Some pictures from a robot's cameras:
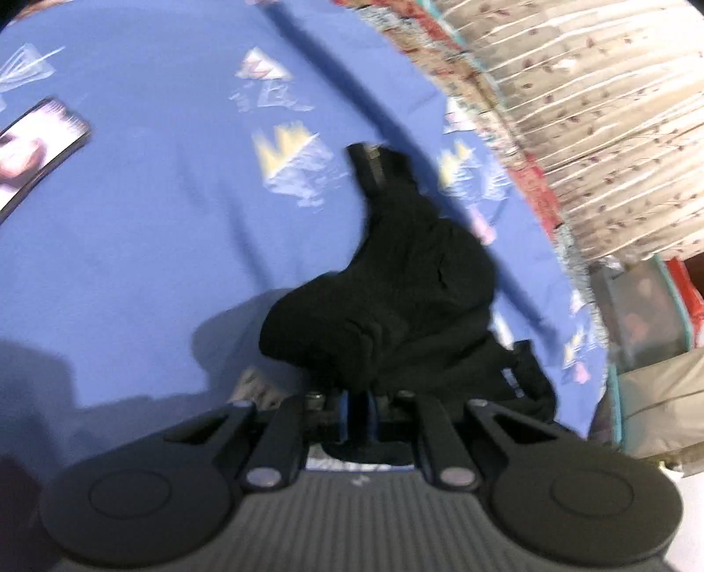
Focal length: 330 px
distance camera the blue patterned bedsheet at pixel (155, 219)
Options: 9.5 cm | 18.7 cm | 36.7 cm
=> 18.7 cm
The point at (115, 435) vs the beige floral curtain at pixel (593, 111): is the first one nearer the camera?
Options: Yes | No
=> Yes
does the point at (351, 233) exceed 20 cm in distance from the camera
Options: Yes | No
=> Yes
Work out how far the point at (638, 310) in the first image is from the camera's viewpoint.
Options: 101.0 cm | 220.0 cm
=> 101.0 cm
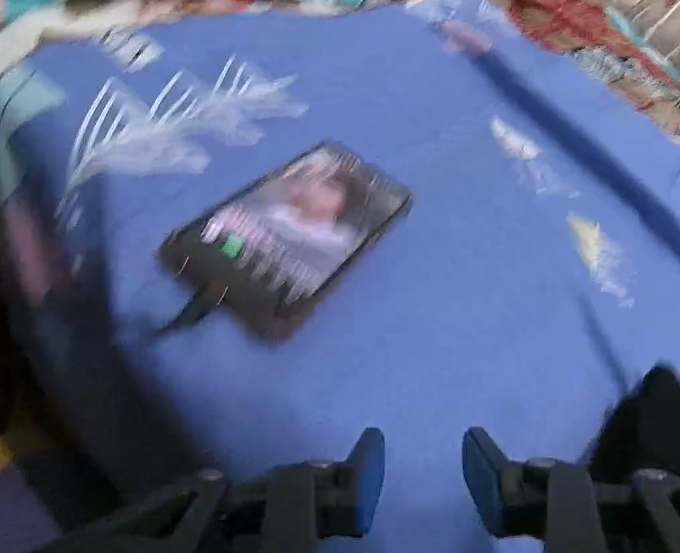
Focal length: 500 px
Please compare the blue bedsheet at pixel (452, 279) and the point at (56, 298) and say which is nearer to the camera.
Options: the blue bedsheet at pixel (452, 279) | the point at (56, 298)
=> the point at (56, 298)
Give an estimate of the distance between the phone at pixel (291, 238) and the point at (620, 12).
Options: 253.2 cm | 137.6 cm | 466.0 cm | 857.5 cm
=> 137.6 cm
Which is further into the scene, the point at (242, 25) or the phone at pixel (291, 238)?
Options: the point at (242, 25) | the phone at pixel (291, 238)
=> the point at (242, 25)
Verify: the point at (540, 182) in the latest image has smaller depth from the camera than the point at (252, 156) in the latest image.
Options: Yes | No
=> No
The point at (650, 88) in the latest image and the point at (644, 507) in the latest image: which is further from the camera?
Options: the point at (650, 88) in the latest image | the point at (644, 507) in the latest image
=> the point at (650, 88) in the latest image
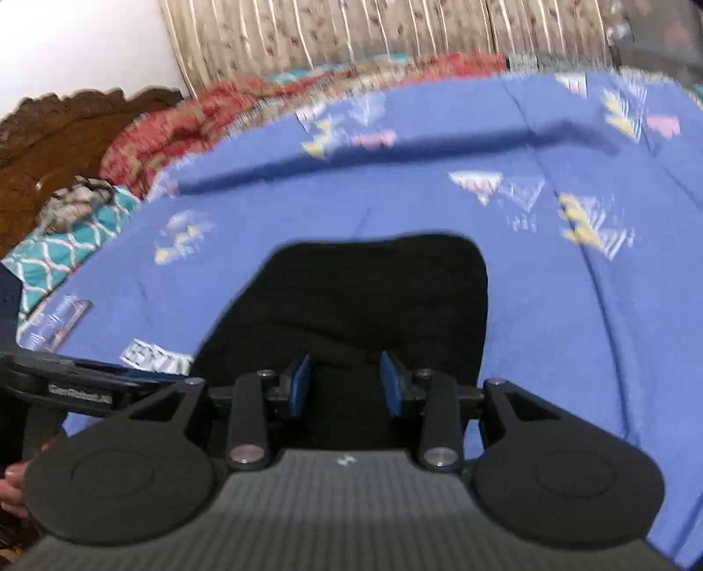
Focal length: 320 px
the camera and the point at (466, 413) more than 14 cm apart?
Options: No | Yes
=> No
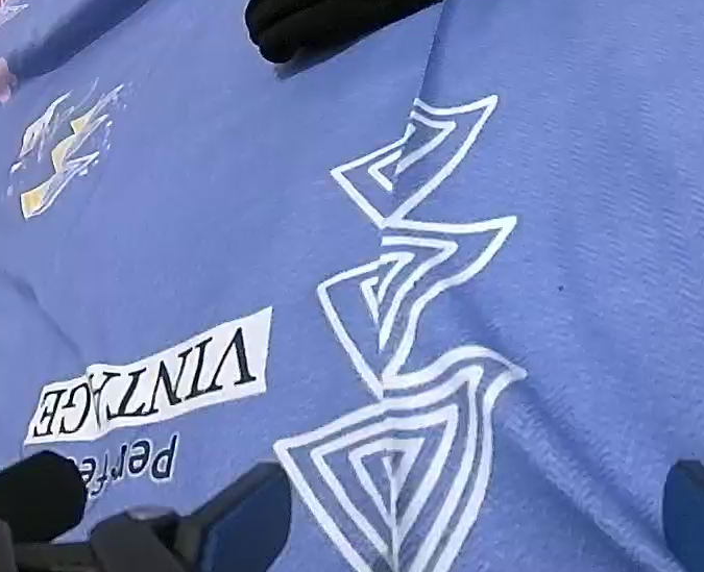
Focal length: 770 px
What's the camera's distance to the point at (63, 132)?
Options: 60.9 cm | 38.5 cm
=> 60.9 cm
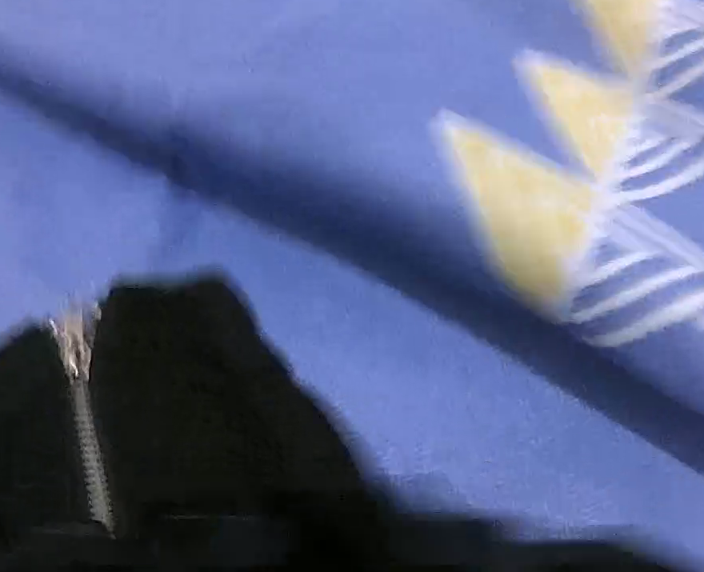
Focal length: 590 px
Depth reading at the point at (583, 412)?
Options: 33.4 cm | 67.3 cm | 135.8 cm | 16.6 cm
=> 16.6 cm
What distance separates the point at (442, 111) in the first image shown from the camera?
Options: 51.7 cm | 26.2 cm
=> 51.7 cm
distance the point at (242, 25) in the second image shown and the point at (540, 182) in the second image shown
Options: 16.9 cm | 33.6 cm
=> 33.6 cm
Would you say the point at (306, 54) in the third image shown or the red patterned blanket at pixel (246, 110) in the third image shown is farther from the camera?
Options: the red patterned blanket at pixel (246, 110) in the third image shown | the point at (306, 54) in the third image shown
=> the point at (306, 54) in the third image shown
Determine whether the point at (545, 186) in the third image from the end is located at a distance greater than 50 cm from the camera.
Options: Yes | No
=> No
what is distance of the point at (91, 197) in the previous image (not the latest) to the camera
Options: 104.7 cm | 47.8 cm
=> 47.8 cm
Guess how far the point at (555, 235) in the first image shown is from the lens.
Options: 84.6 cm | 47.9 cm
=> 84.6 cm
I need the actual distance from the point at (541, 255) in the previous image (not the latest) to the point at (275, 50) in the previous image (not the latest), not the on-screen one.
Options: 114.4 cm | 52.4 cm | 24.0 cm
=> 24.0 cm
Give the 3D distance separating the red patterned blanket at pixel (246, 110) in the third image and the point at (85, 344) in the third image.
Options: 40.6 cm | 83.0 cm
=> 83.0 cm
